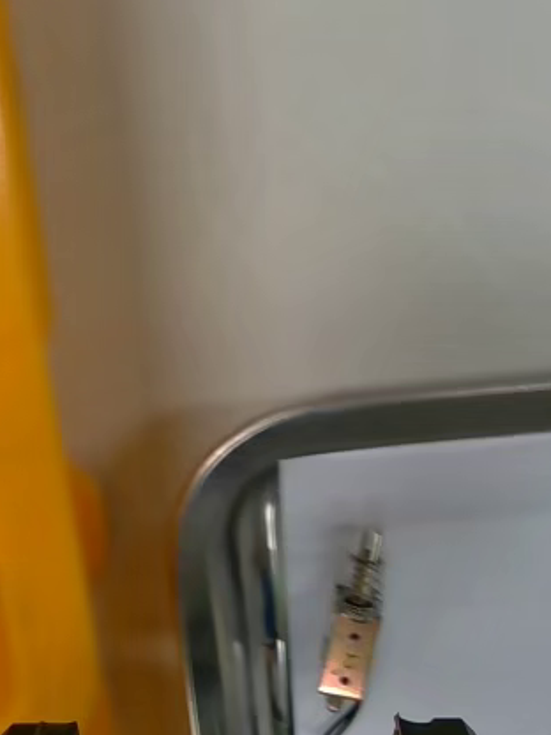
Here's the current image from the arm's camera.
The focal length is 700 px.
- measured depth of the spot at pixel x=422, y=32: 0.180 meters
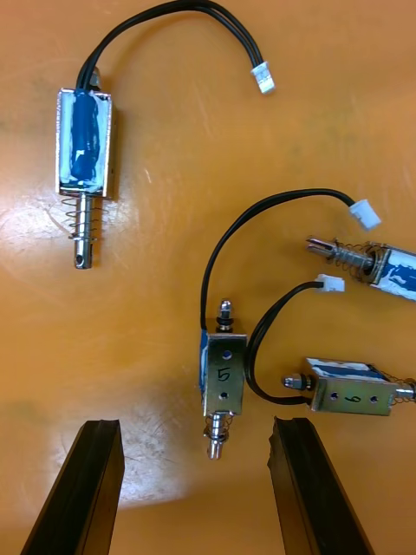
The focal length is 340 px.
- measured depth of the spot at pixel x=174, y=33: 0.110 meters
